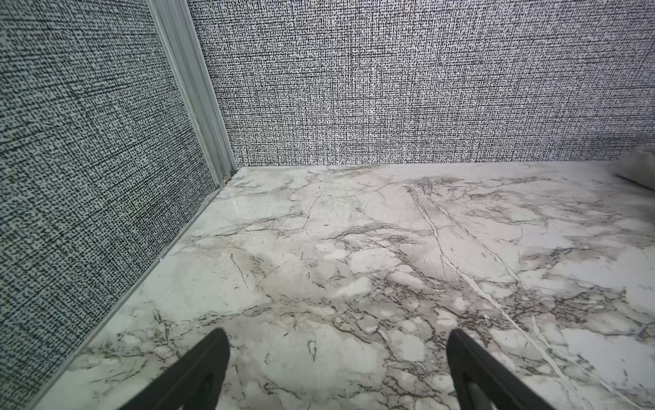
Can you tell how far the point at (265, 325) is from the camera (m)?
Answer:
about 0.209 metres
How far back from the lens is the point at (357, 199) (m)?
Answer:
about 0.359 metres
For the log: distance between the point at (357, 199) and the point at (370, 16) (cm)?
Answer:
about 28.9 centimetres
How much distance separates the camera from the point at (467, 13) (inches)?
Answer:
about 14.6 inches
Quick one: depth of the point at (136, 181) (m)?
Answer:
about 0.334 metres
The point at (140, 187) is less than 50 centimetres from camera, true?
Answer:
yes
